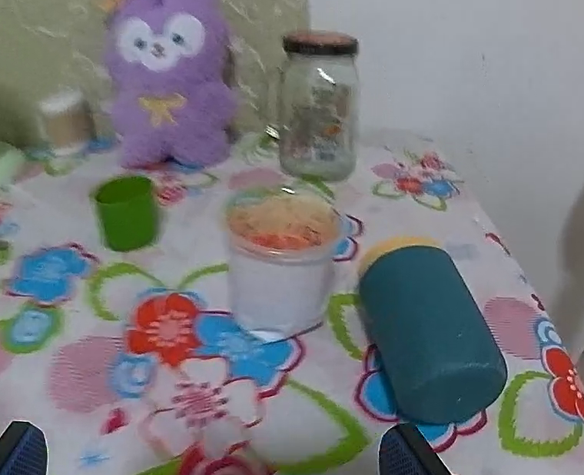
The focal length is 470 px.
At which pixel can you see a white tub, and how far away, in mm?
(280, 265), 259 mm

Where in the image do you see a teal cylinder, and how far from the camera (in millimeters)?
(426, 334), 237 millimeters

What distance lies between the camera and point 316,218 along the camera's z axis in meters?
0.29

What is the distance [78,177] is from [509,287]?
445 millimetres

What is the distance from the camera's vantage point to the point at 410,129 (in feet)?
2.00

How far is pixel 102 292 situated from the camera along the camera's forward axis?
32.6 cm

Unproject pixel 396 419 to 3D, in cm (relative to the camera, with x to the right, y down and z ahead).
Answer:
(6.1, 9.9, 24.7)

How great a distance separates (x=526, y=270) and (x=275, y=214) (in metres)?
0.62

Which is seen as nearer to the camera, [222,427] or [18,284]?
[222,427]

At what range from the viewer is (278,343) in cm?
29.1

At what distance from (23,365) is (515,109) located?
649mm

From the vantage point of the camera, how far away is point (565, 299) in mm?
790

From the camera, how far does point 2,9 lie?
1.538 feet

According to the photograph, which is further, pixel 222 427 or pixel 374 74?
pixel 374 74

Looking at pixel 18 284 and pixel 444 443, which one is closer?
pixel 444 443

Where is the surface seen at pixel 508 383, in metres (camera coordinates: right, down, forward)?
(0.141, 0.087, 0.270)

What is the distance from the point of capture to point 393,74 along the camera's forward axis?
0.57m

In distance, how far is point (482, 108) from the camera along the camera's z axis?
1.955ft

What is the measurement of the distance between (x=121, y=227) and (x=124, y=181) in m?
0.05

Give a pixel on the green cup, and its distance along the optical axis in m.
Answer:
[124,213], 0.351 m
